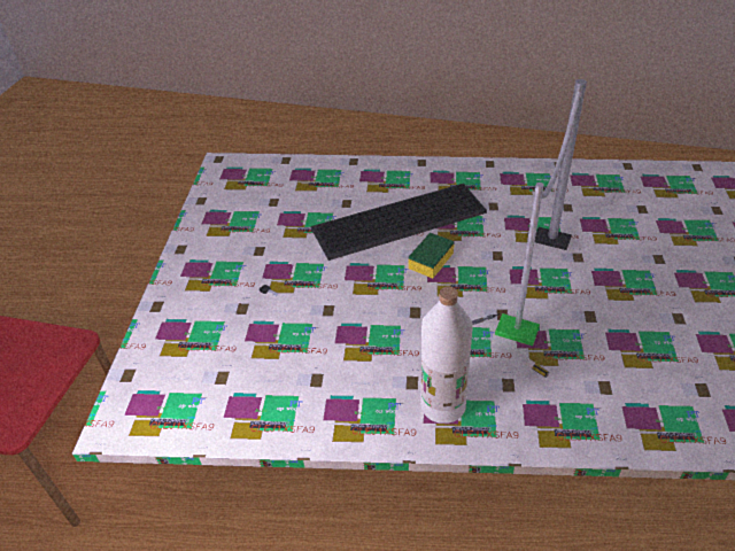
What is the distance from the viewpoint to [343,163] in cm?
194.2

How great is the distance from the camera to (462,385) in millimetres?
1235

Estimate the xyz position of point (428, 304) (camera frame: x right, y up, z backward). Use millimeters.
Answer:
(138, -66, -1528)

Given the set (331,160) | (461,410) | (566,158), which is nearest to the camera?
(461,410)

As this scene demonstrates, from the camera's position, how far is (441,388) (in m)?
1.226

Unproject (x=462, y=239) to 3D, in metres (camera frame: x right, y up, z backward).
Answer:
(0.236, 0.090, -1.684)

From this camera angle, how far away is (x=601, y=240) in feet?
5.433

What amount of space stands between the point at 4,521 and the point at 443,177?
1.753 m

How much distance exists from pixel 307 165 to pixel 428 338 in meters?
0.934

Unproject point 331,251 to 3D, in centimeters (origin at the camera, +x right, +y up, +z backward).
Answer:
(-8.6, 5.7, -164.7)

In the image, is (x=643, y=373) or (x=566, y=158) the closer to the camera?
(x=643, y=373)

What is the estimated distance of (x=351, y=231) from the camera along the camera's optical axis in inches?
66.90

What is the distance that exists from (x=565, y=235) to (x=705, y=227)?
1.206ft

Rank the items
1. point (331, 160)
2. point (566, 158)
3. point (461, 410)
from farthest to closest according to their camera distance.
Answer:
point (331, 160), point (566, 158), point (461, 410)

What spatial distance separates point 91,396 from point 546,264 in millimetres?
1797

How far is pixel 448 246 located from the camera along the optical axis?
5.282ft

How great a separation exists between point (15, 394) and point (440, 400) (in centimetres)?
137.6

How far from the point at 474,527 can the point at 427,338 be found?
1205mm

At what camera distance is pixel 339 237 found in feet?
5.530

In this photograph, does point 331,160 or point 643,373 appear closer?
point 643,373

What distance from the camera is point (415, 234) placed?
1.701 metres

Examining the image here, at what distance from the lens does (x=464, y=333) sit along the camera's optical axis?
114.3cm
